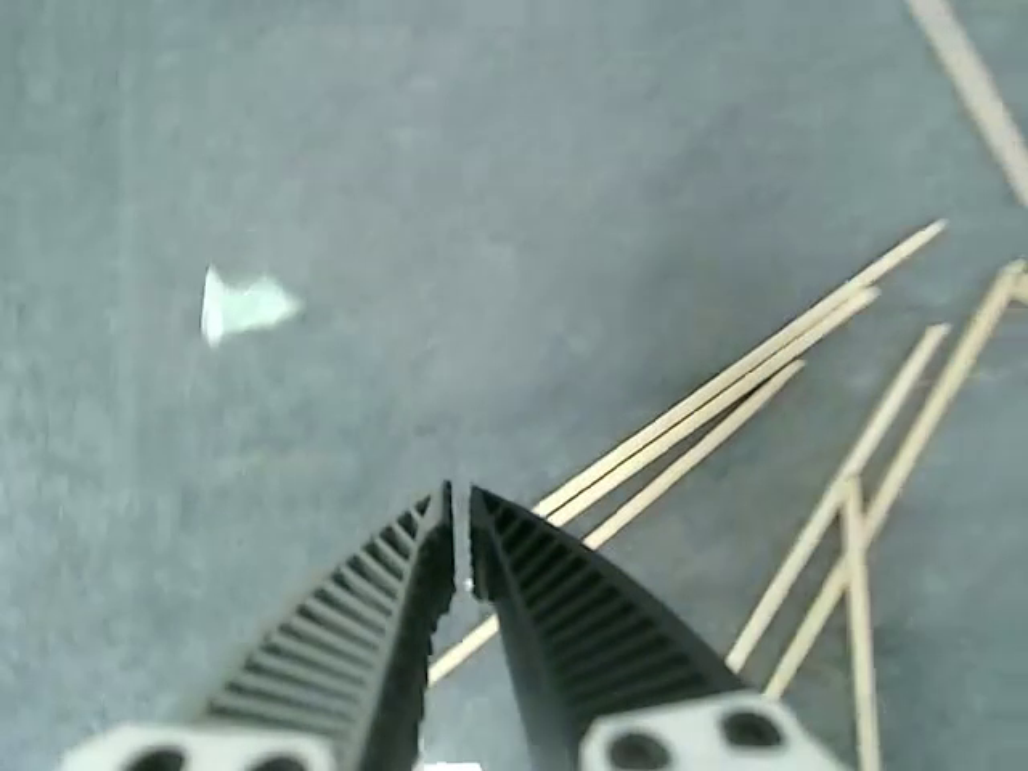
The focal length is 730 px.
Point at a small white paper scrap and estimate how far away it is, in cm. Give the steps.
Position in the image: (244, 304)
Edges: (201, 304), (287, 319)
Apparent size = sqrt((287 - 201)^2 + (319 - 304)^2) = 87 px
Actual size ≈ 2.9 cm
Distance = focal length * actual size / apparent size = 730 * 2.9 / 87 = 24.3 cm
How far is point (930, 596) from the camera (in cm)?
26.0
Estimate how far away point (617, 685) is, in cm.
8.3
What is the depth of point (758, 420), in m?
0.255
